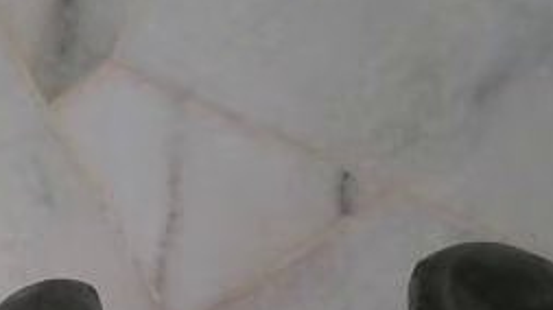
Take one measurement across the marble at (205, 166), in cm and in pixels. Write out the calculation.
Actual span: about 16.7 cm
Opposite edges: (144, 79), (273, 263)
Span in the image = sqrt((273 - 144)^2 + (263 - 79)^2) = 225 px
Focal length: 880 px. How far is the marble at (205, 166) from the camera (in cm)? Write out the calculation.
Distance from the camera = focal length * actual span / span in the image = 880 * 16.7 / 225 = 65.3 cm
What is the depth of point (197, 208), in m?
0.651
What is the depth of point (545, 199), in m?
0.636
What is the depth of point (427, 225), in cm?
63.9
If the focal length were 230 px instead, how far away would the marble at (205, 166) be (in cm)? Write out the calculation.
Distance from the camera = focal length * actual span / span in the image = 230 * 16.7 / 225 = 17.1 cm
